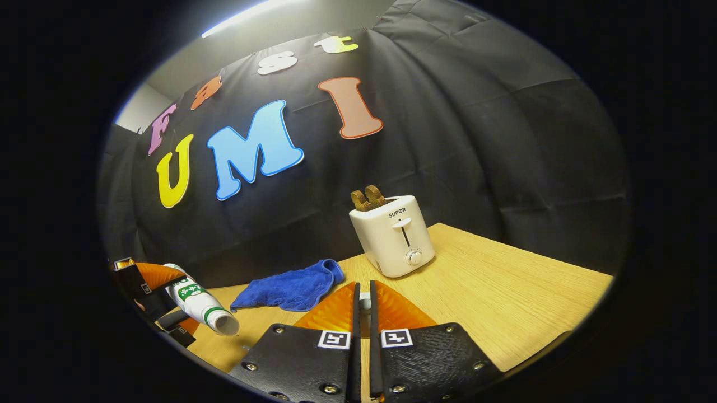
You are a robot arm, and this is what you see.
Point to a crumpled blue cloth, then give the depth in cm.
<291, 288>, 38.8 centimeters
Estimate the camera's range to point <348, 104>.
57.1 centimeters
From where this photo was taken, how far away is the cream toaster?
32.1 centimeters
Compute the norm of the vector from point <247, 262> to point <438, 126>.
89.2 centimeters
